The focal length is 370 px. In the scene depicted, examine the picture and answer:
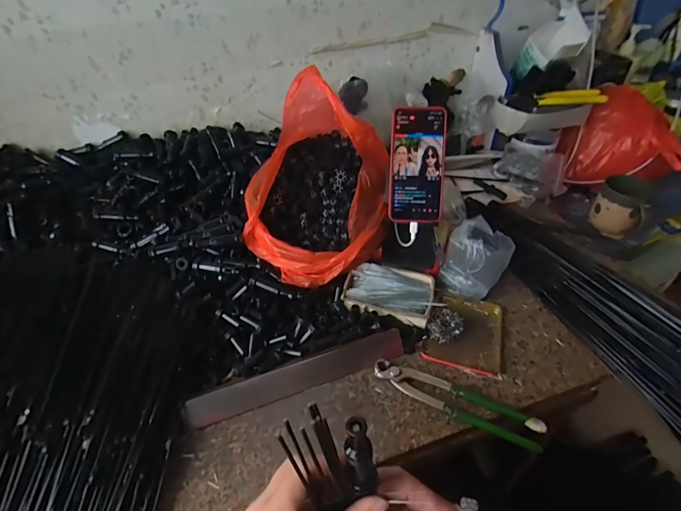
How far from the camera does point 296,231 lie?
1.873ft

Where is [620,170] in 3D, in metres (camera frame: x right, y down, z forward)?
(0.603, -0.183, 0.798)

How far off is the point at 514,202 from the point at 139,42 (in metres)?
0.760

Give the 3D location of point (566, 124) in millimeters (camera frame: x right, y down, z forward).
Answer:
(488, -283, 800)

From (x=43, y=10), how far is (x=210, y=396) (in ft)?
2.115

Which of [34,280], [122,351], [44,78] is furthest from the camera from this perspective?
[44,78]

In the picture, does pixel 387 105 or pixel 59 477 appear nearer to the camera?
pixel 59 477

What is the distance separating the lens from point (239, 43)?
685 millimetres

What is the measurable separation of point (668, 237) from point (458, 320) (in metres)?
0.702

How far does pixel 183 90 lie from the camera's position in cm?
71.2

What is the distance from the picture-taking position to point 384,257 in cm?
58.1

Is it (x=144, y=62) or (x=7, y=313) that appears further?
(x=144, y=62)

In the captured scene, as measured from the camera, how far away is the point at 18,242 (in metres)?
0.587

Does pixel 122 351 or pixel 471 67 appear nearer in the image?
pixel 122 351

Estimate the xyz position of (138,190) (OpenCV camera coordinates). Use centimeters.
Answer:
(-35.7, -11.4, 65.4)

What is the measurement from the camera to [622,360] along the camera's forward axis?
0.474 metres

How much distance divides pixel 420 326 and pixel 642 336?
292mm

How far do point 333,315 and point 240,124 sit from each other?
47.0 centimetres

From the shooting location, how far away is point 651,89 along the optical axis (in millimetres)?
889

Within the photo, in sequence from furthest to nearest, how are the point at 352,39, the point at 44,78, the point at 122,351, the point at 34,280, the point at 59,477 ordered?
1. the point at 352,39
2. the point at 44,78
3. the point at 34,280
4. the point at 122,351
5. the point at 59,477

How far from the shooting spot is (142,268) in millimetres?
564

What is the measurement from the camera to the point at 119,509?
0.360m

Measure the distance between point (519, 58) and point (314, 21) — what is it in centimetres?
47.8
